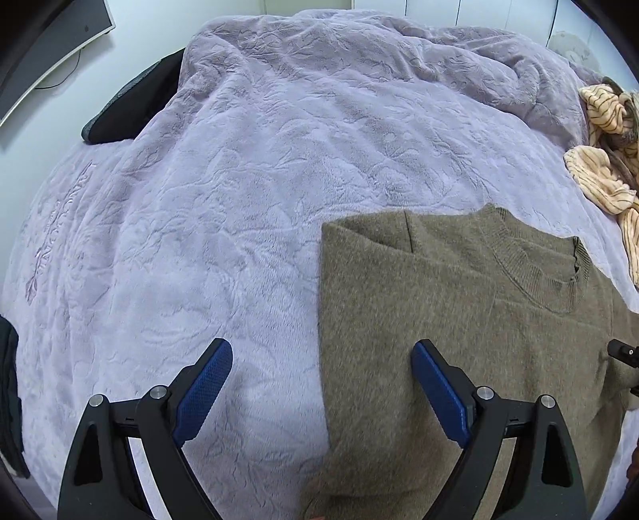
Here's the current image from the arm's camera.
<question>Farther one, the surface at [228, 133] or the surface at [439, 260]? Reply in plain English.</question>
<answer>The surface at [228, 133], I'd say.</answer>
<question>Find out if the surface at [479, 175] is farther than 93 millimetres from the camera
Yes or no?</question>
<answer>Yes.</answer>
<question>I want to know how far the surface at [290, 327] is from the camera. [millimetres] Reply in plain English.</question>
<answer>Somewhere near 150 millimetres.</answer>
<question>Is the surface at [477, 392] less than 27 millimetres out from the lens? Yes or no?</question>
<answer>No.</answer>
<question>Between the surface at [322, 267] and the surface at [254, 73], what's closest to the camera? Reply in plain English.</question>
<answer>The surface at [322, 267].</answer>
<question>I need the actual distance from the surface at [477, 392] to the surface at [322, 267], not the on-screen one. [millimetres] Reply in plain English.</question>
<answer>About 115 millimetres apart.</answer>
